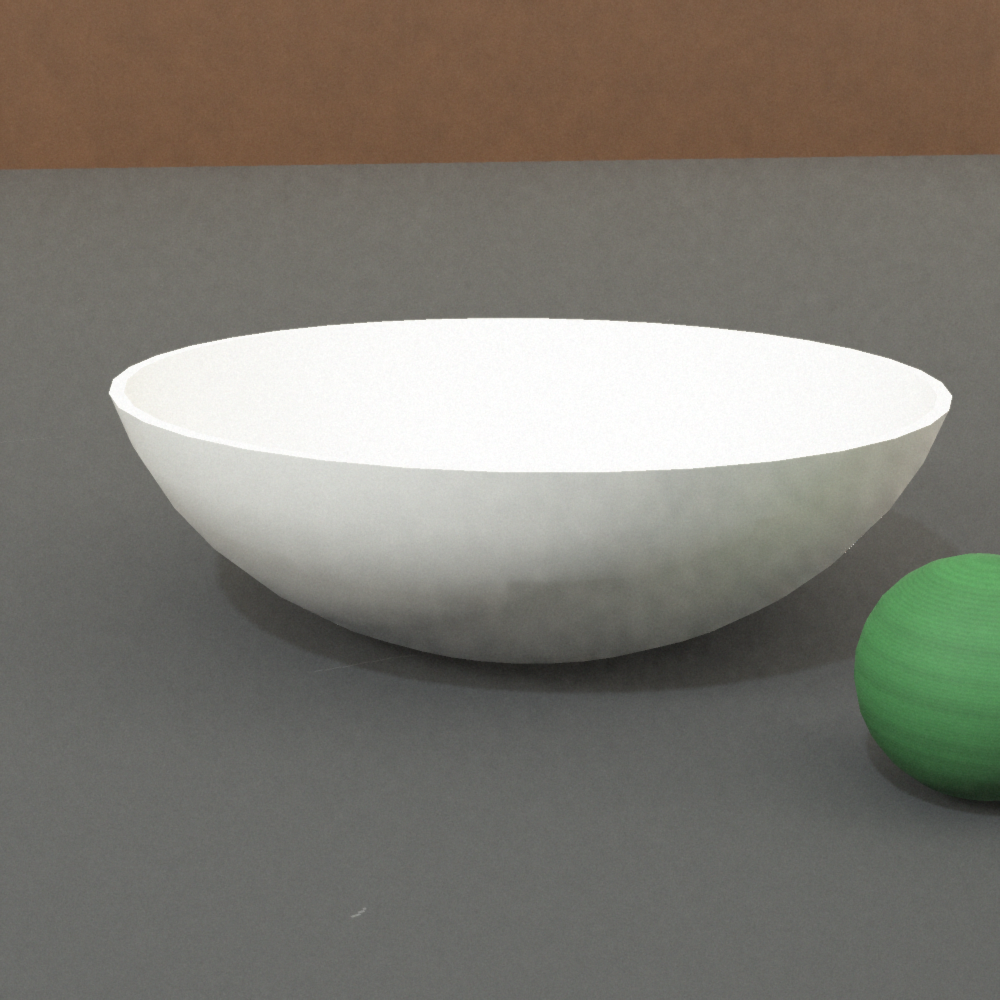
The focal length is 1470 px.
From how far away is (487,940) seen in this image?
8.04 inches

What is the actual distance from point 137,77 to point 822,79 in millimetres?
1724

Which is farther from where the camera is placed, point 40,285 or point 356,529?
point 40,285

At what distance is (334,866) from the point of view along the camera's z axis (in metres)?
0.224

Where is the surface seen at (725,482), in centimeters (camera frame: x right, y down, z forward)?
(3.9, -0.3, 25.1)

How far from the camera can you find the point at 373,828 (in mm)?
236

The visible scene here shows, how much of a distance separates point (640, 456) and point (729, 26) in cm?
321.1

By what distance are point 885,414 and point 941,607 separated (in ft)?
0.392

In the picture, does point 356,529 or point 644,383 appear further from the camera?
point 644,383

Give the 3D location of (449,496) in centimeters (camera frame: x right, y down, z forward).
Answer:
(-0.9, -0.1, 24.7)

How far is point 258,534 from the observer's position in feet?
0.895

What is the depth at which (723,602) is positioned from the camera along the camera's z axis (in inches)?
10.96

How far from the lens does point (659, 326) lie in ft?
1.342

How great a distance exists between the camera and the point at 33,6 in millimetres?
2547

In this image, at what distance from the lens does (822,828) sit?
0.237m

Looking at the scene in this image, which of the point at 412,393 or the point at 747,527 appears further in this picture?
the point at 412,393

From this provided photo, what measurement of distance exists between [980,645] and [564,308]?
63.7cm
